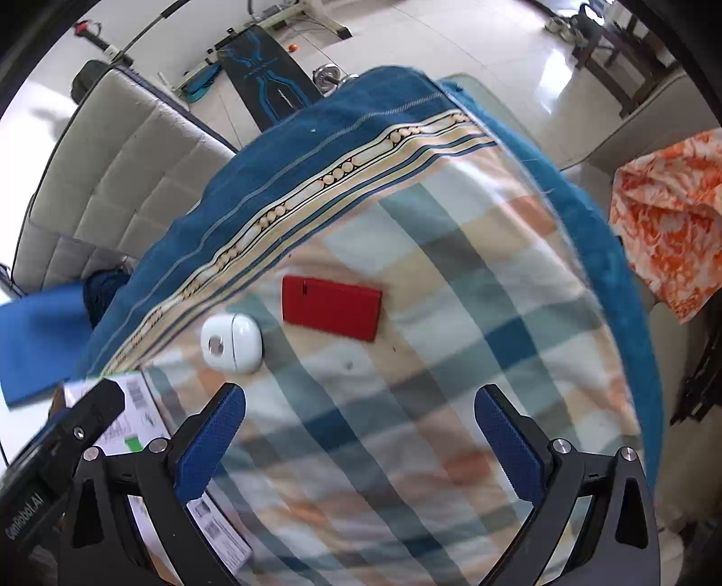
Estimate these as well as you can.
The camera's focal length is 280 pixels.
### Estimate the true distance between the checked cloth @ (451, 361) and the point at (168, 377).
Roughly 25 centimeters

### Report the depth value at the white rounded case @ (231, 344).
Roughly 19 centimeters

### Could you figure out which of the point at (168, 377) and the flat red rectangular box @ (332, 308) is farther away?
The point at (168, 377)

